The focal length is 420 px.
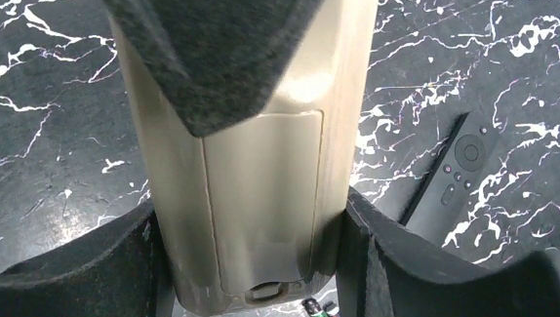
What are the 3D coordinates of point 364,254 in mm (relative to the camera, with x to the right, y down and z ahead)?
(19, 22, 97)

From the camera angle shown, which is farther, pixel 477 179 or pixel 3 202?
pixel 477 179

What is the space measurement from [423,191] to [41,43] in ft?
1.050

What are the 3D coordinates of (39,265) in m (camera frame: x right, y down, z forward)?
(-0.043, 0.019, 0.076)

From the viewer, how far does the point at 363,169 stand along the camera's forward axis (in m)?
0.354

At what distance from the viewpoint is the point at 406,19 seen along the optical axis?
1.222 ft

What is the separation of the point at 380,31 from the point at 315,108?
12.29 inches

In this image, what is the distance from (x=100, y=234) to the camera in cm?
9.7

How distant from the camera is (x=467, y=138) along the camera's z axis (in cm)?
37.9

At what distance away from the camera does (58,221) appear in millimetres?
295

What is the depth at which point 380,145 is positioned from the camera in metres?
0.359

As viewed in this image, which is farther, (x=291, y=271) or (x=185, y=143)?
(x=291, y=271)

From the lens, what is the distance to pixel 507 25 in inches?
15.76

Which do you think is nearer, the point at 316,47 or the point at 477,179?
the point at 316,47

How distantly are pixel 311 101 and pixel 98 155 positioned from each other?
262 millimetres

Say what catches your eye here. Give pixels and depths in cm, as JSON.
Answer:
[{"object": "long black strip", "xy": [450, 185], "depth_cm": 36.8}]

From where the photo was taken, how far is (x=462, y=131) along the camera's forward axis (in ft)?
1.238

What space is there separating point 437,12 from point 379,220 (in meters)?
0.337
